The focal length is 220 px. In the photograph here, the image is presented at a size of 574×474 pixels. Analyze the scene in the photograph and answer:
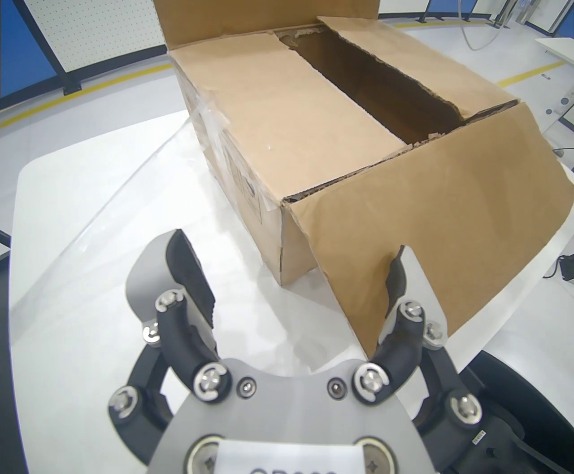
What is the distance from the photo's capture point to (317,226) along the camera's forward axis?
0.124m

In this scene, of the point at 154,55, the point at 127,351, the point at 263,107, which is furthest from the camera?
the point at 154,55

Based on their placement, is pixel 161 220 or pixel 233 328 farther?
pixel 161 220

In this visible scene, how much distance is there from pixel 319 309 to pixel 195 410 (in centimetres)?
21.4

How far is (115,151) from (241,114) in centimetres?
32.7

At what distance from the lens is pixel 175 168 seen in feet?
1.121

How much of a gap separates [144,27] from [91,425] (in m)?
2.391

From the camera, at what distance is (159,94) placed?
145.6 centimetres

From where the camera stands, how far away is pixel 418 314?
0.265 ft

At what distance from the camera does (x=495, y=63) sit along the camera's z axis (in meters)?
2.250

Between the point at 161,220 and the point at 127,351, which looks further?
the point at 161,220

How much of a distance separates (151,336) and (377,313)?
0.392 ft

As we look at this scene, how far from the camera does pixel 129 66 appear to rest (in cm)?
162.5

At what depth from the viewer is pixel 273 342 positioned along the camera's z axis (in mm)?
235

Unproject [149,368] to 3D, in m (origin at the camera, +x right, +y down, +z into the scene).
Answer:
(-0.046, 0.042, 0.066)

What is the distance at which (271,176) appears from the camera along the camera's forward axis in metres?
0.138

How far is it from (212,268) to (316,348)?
156 millimetres

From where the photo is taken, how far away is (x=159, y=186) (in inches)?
12.73

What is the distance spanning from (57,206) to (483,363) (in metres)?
0.913

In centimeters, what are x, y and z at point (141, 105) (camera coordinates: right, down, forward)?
(-103.1, -89.5, 138.8)

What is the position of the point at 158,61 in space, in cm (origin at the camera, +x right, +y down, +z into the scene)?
(-112.0, -147.4, 168.4)

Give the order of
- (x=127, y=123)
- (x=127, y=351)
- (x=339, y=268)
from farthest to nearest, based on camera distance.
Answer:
(x=127, y=123)
(x=127, y=351)
(x=339, y=268)

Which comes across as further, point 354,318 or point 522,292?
point 522,292
